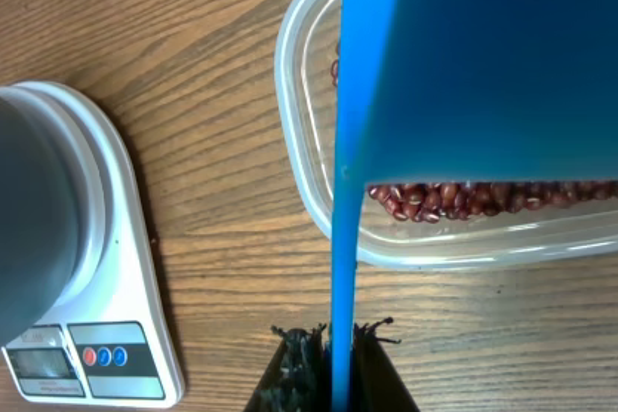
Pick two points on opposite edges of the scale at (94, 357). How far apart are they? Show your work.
True size ~ 20.9 cm
Opposite edges: (81, 94), (95, 405)
Apparent size = sqrt((95 - 81)**2 + (405 - 94)**2) = 311 px
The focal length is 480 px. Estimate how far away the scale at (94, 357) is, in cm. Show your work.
Distance from the camera = focal length * true size / apparent size = 480 * 20.9 / 311 = 32.3 cm
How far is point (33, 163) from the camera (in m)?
0.244
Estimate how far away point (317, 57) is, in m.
0.185
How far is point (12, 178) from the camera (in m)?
0.227
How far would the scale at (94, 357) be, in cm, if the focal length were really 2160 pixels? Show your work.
Distance from the camera = focal length * true size / apparent size = 2160 * 20.9 / 311 = 145.2 cm
